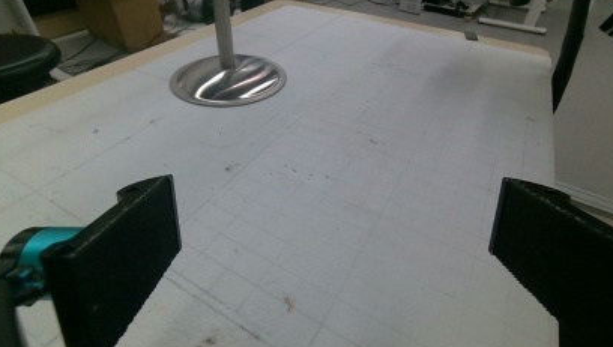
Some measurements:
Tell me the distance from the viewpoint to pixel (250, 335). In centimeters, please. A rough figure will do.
About 19 centimeters.
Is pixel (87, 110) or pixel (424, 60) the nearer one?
Pixel (87, 110).
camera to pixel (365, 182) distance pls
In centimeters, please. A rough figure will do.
About 29 centimeters.
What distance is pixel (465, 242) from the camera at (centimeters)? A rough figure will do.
About 24 centimeters.
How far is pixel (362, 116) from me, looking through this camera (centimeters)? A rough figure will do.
About 37 centimeters.
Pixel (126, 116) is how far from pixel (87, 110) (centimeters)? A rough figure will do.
About 5 centimeters.
